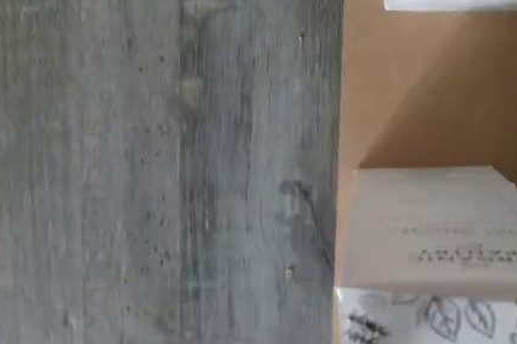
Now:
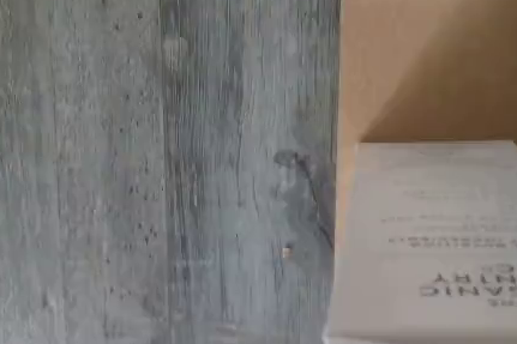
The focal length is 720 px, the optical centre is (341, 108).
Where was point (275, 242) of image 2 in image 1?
[279, 264]
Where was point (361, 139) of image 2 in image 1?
[359, 166]
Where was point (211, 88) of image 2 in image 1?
[224, 123]
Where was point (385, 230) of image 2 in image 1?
[382, 225]
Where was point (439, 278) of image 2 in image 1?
[423, 251]
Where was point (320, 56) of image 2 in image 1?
[322, 95]
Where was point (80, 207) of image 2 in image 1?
[102, 232]
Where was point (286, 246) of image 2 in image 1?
[289, 267]
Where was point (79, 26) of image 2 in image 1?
[107, 68]
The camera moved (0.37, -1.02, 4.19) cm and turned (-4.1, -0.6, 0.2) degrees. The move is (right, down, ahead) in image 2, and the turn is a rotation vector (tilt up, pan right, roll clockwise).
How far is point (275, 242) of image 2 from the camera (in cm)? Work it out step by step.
In image 1: (279, 264)
Lens distortion: small
With the camera's turn undone = (279, 264) rotated by (4.1, 0.6, -0.2) degrees = (288, 211)
Disparity in y = 211 - 242 = -31 px
Pixels from centre = 211 - 108 = 103 px
Depth = (focal length × move down - pixels from centre × move ahead) / disparity = (720 × (-1.02) - 103 × 4.19) / (-31) = (-734.4 - 431.57) / (-31) = -1165.97 / (-31) = 37.6 cm
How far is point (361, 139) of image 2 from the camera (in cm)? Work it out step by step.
In image 1: (359, 166)
Lens distortion: small
With the camera's turn undone = (359, 166) rotated by (4.1, 0.6, -0.2) degrees = (367, 114)
Disparity in y = 114 - 139 = -25 px
Pixels from centre = 114 - 108 = 6 px
Depth = (focal length × move down - pixels from centre × move ahead) / disparity = (720 × (-1.02) - 6 × 4.19) / (-25) = (-734.4 - 25.14) / (-25) = -759.54 / (-25) = 30.4 cm
